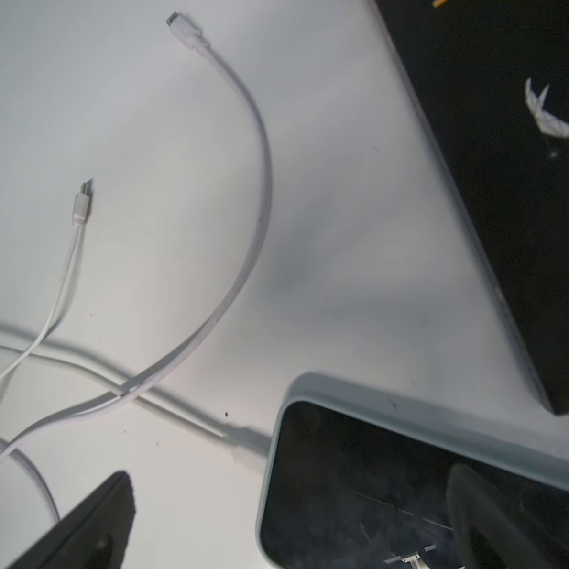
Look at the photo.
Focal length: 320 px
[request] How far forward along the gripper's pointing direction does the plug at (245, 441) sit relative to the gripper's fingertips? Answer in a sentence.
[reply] That'd be 5.3 cm.
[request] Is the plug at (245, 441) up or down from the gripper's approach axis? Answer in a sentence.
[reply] To aim directly at the plug at (245, 441), the end effector must shift, in its own frame, down.
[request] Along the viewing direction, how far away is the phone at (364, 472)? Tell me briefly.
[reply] Looks like 13.8 cm.
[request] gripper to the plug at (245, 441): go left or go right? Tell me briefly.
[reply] From what I can see, left.
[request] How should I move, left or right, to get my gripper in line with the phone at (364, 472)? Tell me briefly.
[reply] Should be right.
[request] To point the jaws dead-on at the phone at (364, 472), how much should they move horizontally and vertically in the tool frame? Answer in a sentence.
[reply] The gripper should go 3.5 cm right and 3.7 cm down.
